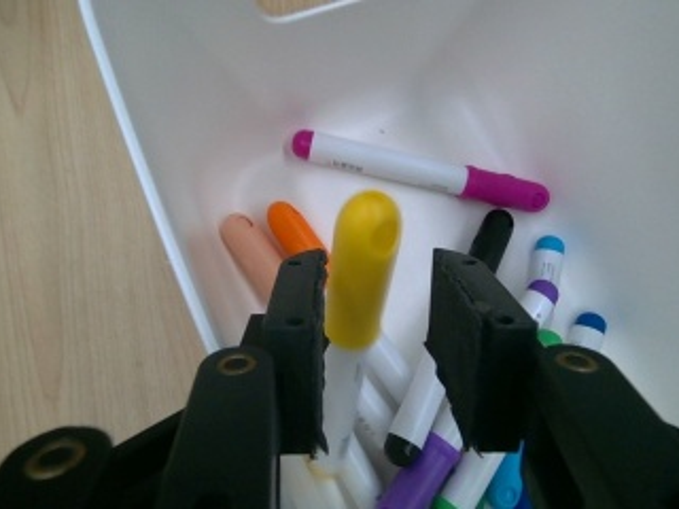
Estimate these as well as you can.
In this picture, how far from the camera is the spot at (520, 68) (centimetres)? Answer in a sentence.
The range from the camera to the spot at (520, 68) is 22.2 centimeters.
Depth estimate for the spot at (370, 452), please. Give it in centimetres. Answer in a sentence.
The picture puts the spot at (370, 452) at a depth of 20.6 centimeters.
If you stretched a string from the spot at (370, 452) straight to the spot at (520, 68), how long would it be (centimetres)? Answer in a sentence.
In the real scene, the spot at (370, 452) and the spot at (520, 68) are separated by 19.4 centimeters, point to point.
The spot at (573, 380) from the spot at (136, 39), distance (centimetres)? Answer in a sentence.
As the crow flies, the spot at (573, 380) to the spot at (136, 39) is 12.6 centimeters.
